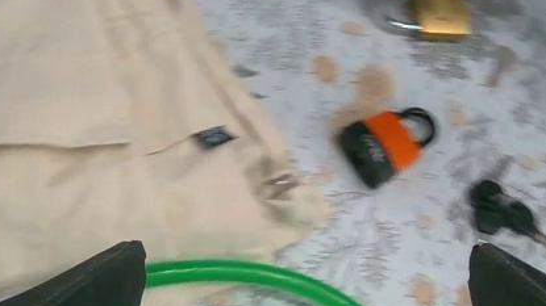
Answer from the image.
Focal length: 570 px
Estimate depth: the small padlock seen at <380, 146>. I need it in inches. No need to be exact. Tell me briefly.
Estimated at 15 inches.
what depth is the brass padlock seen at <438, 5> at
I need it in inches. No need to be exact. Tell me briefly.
17 inches, roughly.
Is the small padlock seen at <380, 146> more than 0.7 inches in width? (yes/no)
yes
